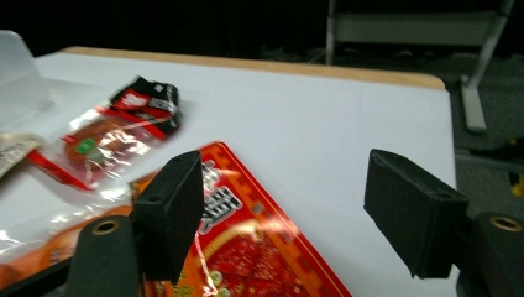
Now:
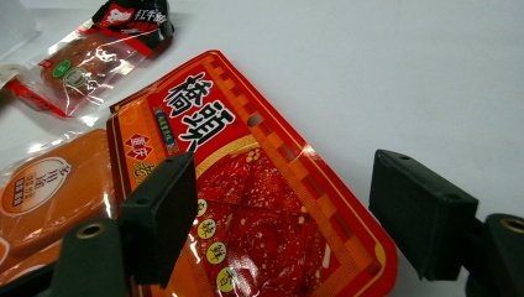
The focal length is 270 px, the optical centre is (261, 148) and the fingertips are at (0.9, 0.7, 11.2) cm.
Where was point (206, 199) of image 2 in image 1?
[220, 271]
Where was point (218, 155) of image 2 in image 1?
[229, 235]
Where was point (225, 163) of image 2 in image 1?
[236, 242]
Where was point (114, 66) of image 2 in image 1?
[130, 145]
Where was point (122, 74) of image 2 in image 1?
[139, 154]
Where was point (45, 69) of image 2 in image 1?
[68, 145]
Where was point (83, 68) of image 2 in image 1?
[105, 147]
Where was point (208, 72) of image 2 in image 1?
[216, 161]
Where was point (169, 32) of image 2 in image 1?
[179, 118]
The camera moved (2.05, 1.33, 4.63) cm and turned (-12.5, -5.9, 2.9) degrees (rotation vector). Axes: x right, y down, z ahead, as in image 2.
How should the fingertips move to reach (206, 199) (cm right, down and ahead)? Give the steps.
Same point in image 1: (220, 271)
Lens distortion: small
Without the rotation = (220, 271) rotated by (12.5, 5.9, -2.9) degrees = (254, 206)
Shift in x = 254 - 206 = 48 px
Pixels from centre = 254 - 261 = -7 px
Depth = (focal length * move right - pixels from centre * move ahead) / shift = (270 * 2.05 - (-7) * 4.63) / 48 = (553.5 - (-32.41)) / 48 = 585.91 / 48 = 12.2 cm
Right of the camera = (x - centre x) * depth / focal length = (206 - 261) * 12.2 / 270 = -2.5 cm
Down from the camera = (y - centre y) * depth / focal length = (199 - 148) * 12.2 / 270 = 2.3 cm
From the fingertips = (right, down, depth) - fingertips = (-2.5, 2.3, 12.2) - (0.9, 0.7, 11.2) = (-3.4, 1.6, 1.0) cm
Would the fingertips close on that exact spot? no
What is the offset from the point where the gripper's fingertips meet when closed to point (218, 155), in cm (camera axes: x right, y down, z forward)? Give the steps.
Same point in image 1: (229, 235)
Lens distortion: small
Without the rotation = (229, 235) rotated by (12.5, 5.9, -2.9) degrees = (261, 174)
Shift in x = 261 - 218 = 43 px
Pixels from centre = 261 - 261 = 0 px
Depth = (focal length * move right - pixels from centre * move ahead) / shift = (270 * 2.05 - 0 * 4.63) / 43 = (553.5 - 0) / 43 = 553.5 / 43 = 12.9 cm
Right of the camera = (x - centre x) * depth / focal length = (218 - 261) * 12.9 / 270 = -2.1 cm
Down from the camera = (y - centre y) * depth / focal length = (155 - 148) * 12.9 / 270 = 0.3 cm
From the fingertips = (right, down, depth) - fingertips = (-2.1, 0.3, 12.9) - (0.9, 0.7, 11.2) = (-3.0, -0.4, 1.7) cm
Would the fingertips close on that exact spot? no
